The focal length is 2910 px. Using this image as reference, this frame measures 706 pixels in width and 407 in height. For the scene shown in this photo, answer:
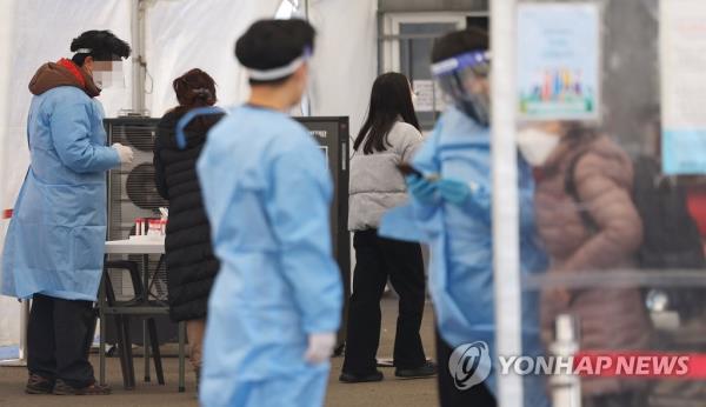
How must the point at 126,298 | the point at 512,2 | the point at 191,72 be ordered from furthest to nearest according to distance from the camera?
the point at 126,298
the point at 191,72
the point at 512,2

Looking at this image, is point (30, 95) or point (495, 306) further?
point (30, 95)

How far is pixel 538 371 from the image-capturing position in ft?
25.9

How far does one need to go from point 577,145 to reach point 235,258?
1.03 metres

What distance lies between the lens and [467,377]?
367 inches

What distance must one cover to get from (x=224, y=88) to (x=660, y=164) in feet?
45.3

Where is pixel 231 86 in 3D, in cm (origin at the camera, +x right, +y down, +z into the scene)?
(-90, -86, 2144)

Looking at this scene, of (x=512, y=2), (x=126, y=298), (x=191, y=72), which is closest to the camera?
(x=512, y=2)

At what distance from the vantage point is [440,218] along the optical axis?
8.99 m

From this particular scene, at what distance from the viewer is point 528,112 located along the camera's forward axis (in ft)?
25.0

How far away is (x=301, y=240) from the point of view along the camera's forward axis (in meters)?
7.11

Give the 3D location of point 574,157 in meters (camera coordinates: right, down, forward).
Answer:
(0.59, -0.12, 7.75)

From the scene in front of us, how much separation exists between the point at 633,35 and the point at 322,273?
1117 millimetres

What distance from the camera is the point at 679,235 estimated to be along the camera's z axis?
7744mm

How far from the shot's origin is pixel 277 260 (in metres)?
7.27

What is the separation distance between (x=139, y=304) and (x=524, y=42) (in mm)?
9001

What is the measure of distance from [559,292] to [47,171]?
26.3 ft

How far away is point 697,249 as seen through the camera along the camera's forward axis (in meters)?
7.76

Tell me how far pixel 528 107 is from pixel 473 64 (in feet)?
4.77

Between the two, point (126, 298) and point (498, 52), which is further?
point (126, 298)

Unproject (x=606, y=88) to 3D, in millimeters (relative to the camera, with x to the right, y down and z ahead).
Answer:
(665, -301, 7633)

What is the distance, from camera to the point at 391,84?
1605cm
